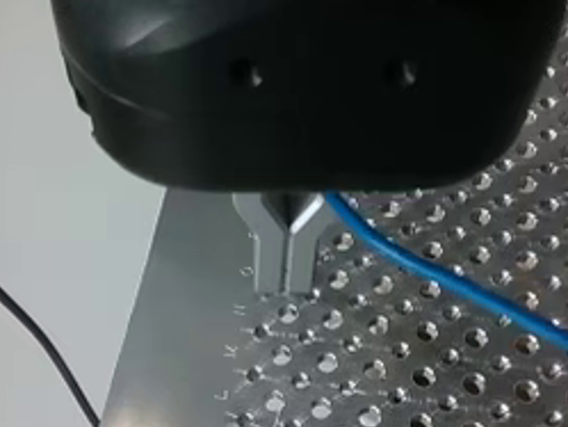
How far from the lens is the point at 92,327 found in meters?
0.318

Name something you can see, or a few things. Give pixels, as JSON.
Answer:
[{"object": "blue cable", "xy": [496, 300]}]

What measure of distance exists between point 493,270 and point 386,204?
0.188 feet

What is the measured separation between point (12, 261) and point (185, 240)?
90 millimetres

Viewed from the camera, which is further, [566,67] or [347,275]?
[566,67]

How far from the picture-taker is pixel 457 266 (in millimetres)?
316

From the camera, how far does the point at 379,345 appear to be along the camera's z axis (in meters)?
0.299

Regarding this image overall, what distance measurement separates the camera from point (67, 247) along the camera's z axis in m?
0.342

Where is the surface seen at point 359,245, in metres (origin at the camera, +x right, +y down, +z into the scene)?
(0.035, 0.015, 0.325)

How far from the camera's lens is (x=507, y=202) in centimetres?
33.4

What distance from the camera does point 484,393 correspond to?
28.6 centimetres

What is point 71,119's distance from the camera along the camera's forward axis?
1.272 feet

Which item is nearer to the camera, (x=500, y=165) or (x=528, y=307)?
(x=528, y=307)

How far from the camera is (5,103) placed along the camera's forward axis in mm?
399

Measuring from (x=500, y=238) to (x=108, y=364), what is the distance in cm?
18.7

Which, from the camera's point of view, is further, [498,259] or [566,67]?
[566,67]

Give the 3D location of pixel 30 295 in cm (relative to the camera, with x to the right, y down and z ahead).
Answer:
(-12.4, 4.0, 33.0)

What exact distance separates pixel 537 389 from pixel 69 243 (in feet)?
0.738
